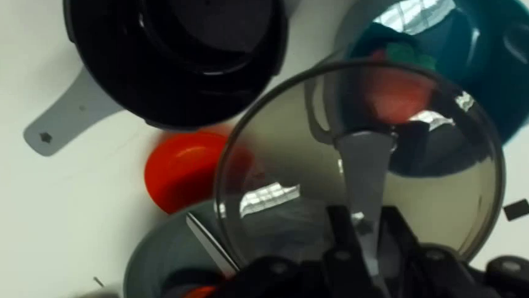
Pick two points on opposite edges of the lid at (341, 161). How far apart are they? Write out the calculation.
True size ~ 10.8 cm
Endpoints: (221, 164), (503, 157)
Size in the image = sqrt((503 - 221)**2 + (164 - 157)**2) = 282 px
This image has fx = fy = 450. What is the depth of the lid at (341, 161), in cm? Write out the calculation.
Distance from the camera = focal length * true size / size in the image = 450 * 10.8 / 282 = 17.2 cm
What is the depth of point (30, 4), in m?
0.316
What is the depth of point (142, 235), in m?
0.408
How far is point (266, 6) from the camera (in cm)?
30.2
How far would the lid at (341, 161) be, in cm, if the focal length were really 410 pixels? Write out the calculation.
Distance from the camera = focal length * true size / size in the image = 410 * 10.8 / 282 = 15.7 cm
